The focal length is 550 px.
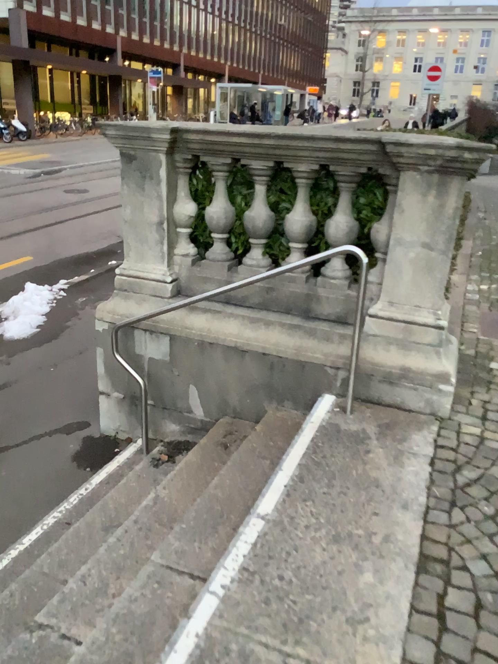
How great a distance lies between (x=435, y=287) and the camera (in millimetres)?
2996

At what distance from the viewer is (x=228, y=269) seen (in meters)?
3.52

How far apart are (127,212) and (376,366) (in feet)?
6.10

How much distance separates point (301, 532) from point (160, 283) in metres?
1.99

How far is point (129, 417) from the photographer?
3.86m

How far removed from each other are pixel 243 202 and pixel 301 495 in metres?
1.91

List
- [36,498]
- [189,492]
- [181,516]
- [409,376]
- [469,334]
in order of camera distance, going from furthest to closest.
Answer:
[469,334] → [36,498] → [409,376] → [189,492] → [181,516]

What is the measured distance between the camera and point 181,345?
139 inches

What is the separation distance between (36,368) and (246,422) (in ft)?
7.61

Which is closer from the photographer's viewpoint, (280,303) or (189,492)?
(189,492)

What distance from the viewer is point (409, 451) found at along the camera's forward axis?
2.64 meters

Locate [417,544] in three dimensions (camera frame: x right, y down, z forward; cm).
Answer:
(64, 83, 206)

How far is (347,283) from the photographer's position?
3.29 meters

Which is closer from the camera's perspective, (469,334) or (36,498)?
(36,498)

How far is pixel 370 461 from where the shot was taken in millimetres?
2551

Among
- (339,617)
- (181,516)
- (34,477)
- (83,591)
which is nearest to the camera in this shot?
(339,617)

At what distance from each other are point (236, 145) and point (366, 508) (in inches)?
83.4

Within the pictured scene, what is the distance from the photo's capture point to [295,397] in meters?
3.33

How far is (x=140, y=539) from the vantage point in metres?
2.43

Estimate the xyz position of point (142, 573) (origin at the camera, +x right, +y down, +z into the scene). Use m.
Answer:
(-0.41, 0.96, 2.12)

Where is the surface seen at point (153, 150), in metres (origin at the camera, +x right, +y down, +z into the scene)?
(-0.58, -1.06, 3.35)

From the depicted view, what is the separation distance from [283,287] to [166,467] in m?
1.27

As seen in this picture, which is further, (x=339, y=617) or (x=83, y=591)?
(x=83, y=591)
